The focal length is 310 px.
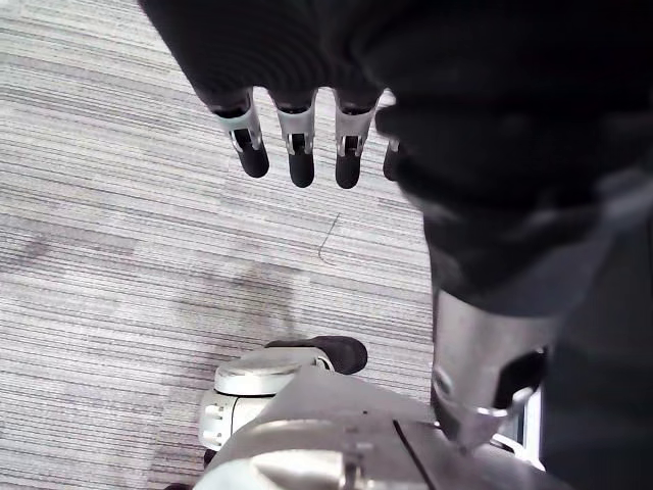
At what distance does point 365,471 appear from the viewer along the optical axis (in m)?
0.07

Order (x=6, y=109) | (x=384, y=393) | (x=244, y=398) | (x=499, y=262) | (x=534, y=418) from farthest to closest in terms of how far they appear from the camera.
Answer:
1. (x=6, y=109)
2. (x=534, y=418)
3. (x=244, y=398)
4. (x=384, y=393)
5. (x=499, y=262)

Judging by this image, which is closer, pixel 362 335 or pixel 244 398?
pixel 244 398

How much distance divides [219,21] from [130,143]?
0.63 m

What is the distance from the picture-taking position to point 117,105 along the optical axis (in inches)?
22.83

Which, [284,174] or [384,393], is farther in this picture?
[284,174]

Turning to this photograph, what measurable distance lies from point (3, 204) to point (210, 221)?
0.34 metres

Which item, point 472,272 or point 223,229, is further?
point 223,229

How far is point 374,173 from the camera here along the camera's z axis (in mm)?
638

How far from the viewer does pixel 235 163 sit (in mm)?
597

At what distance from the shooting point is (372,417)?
114mm

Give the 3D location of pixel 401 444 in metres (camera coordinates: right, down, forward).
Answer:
(0.020, 0.058, 0.094)

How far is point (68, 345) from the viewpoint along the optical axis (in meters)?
0.49

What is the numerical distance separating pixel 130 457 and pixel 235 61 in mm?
606

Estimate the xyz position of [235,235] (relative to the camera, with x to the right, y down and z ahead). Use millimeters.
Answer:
(-185, -33, 569)

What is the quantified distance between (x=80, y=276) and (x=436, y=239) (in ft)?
2.08

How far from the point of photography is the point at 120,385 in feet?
1.61

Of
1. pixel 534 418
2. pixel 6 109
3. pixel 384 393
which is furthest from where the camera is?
pixel 6 109

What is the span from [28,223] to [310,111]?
623 millimetres

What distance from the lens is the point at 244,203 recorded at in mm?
584

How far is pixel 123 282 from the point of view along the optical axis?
1.716 ft

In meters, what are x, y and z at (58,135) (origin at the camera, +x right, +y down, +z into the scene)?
(-0.497, -0.211, 0.554)

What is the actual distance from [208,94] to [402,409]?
144mm
